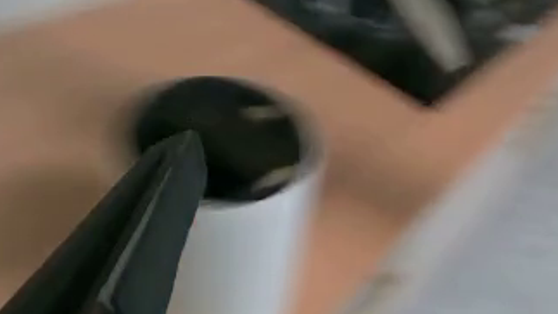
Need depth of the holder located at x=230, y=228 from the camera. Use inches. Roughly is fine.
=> 15 in
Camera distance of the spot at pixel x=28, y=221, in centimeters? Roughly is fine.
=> 56 cm
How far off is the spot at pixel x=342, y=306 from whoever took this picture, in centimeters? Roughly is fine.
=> 55 cm
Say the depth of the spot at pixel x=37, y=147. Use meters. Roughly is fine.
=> 0.63 m
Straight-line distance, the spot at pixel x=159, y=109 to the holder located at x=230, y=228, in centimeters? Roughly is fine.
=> 10 cm
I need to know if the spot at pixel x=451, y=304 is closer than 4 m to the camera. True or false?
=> true
